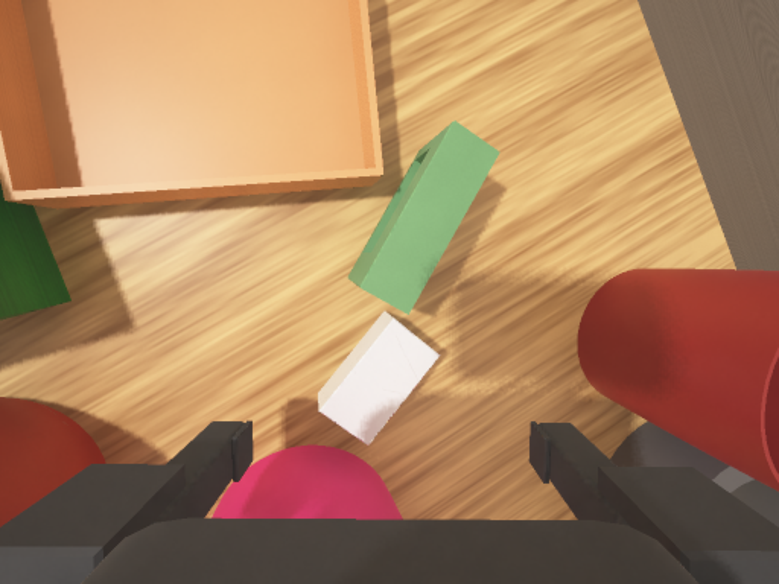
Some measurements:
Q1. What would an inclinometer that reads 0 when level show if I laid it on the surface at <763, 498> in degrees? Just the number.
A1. 90

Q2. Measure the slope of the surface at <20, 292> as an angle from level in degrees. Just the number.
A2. 90

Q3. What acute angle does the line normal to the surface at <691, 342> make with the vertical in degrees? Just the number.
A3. 89

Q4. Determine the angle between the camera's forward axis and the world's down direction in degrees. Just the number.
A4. 13

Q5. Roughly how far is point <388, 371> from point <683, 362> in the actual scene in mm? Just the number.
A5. 114

